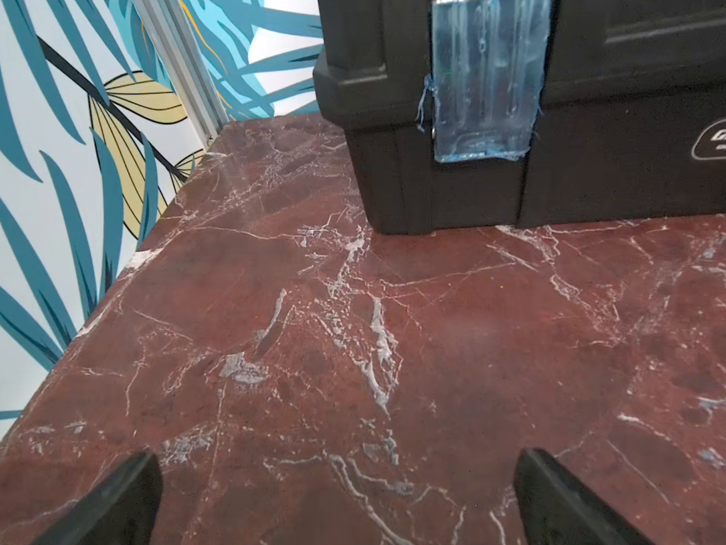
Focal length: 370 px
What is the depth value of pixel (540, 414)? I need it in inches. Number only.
7.1
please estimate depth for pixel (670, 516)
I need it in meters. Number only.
0.152
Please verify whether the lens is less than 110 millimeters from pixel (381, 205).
Nope
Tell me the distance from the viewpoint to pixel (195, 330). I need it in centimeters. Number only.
24.0
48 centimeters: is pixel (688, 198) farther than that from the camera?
Nope
